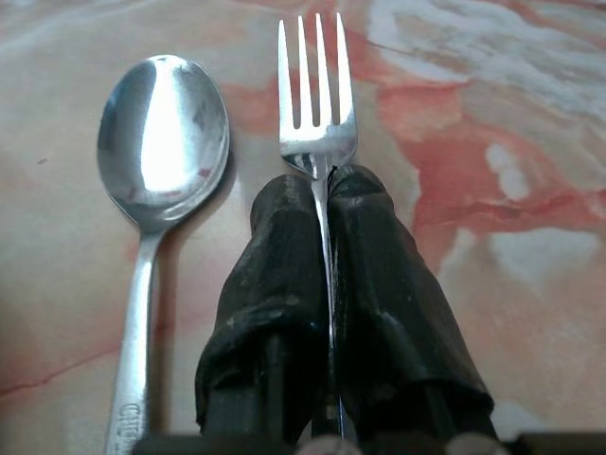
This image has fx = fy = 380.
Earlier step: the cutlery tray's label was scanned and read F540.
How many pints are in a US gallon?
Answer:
There are 8 US pints in a US gallon.
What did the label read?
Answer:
F540
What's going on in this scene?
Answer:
A gripper with black-covered fingers is positioned around the handle of a metal fork. A shiny metal spoon lies to the left of it. Both are on a surface with a marbled pattern in pinkish red, beige and white.
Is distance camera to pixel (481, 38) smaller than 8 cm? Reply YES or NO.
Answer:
NO.
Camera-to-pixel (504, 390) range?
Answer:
9.1 cm.
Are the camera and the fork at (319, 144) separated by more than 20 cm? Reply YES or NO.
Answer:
NO.
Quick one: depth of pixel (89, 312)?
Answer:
9.5 cm.
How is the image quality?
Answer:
The image is a bit soft and grainy, with bright reflections on the metal.
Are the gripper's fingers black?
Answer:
Yes, the gripper's fingers are black.
